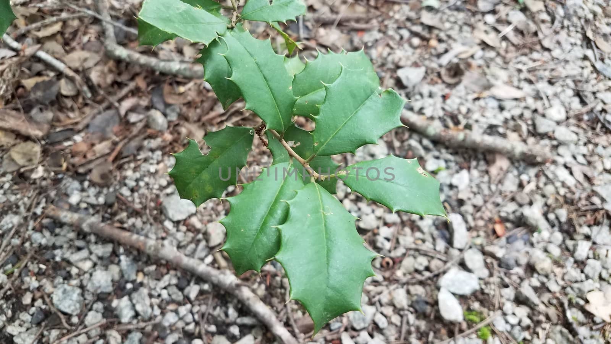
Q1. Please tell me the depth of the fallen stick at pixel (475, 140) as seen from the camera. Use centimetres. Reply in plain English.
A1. Its depth is about 46.3 cm.

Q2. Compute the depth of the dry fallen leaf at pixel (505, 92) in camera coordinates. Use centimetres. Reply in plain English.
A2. Approximately 50.2 cm.

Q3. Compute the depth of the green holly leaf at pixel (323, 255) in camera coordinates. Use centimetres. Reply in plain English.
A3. Its depth is about 24.1 cm.

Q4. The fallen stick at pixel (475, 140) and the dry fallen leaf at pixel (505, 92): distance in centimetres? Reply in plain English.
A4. About 8.0 cm.

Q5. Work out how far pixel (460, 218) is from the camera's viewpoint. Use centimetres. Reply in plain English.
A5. Its depth is about 43.7 cm.

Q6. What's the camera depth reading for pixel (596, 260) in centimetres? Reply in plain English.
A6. About 41.0 cm from the camera.

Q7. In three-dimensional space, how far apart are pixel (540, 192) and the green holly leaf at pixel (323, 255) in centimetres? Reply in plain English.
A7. Somewhere around 30.1 cm.

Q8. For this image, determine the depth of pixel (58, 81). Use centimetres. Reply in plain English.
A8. Maybe 44.6 cm.

